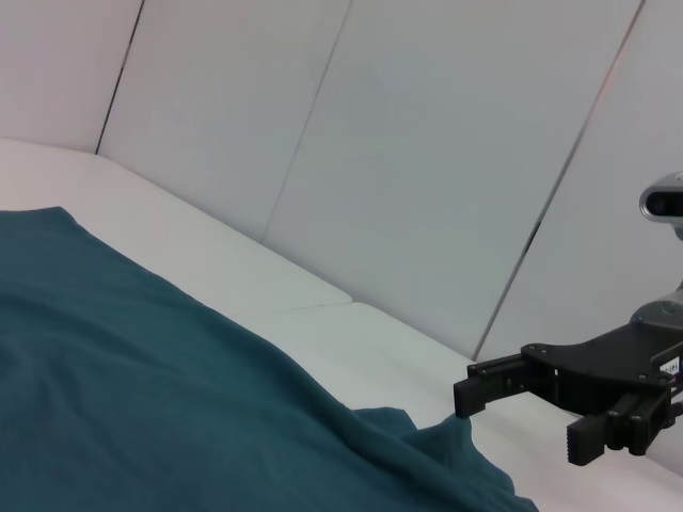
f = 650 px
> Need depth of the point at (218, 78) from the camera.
That's 109 cm.
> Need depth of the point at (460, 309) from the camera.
That's 91 cm.
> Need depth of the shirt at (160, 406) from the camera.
That's 46 cm.
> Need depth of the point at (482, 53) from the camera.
That's 89 cm.
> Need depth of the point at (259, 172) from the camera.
That's 106 cm.
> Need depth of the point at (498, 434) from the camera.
That's 67 cm.
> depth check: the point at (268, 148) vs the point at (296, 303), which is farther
The point at (268, 148), it's more distant.
